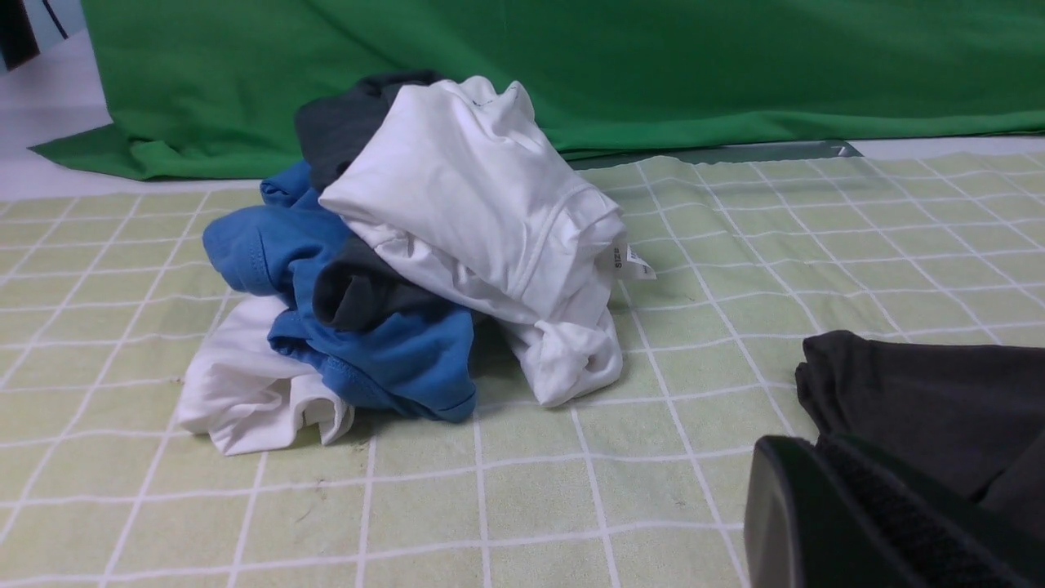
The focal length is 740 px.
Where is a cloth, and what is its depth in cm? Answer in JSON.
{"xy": [255, 394], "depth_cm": 33.7}
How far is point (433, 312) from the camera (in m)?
0.344
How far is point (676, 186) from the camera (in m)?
0.557
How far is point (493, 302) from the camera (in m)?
0.359
